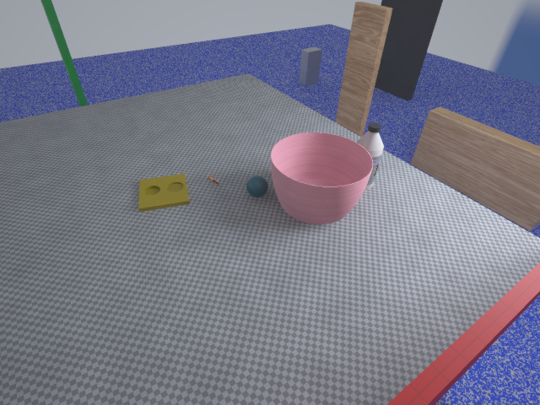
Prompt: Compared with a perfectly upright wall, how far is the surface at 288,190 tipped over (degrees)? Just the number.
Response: 6

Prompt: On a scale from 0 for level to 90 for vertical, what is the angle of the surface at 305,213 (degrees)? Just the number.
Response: 74

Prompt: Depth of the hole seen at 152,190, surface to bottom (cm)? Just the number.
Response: 1.0

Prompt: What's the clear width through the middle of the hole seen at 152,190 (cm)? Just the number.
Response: 4.1

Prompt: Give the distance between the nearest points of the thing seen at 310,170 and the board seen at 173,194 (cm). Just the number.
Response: 21.7

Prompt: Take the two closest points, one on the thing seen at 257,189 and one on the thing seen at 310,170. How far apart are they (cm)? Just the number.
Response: 1.9

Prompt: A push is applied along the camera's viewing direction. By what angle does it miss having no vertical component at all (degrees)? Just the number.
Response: 40

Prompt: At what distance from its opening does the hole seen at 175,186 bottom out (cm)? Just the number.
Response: 0.5

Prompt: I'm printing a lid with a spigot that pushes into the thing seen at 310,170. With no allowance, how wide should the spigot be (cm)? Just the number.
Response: 23.6

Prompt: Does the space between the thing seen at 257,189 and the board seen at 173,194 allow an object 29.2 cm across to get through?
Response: no

